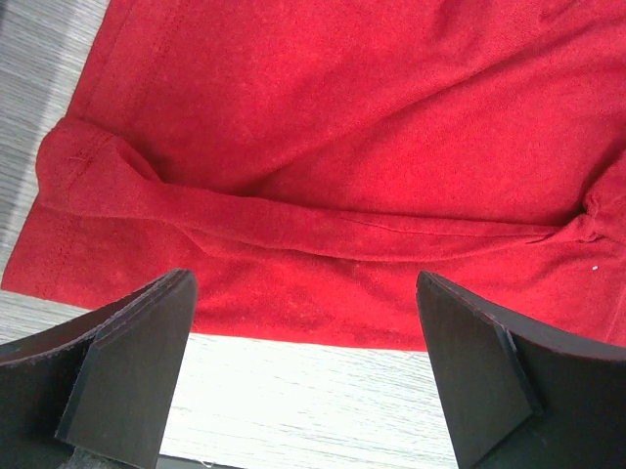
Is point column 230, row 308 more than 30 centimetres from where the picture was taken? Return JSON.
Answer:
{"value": false}
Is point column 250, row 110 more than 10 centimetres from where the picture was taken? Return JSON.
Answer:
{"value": true}
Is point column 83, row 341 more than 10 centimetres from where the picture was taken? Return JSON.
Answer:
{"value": false}
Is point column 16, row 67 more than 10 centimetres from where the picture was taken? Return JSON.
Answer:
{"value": true}
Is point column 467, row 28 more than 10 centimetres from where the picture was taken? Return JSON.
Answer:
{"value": true}
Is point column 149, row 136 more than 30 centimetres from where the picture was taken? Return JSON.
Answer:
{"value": false}
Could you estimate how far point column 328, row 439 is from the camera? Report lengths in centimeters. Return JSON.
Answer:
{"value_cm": 28.8}
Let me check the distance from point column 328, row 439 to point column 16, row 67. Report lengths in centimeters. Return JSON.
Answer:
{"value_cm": 30.6}
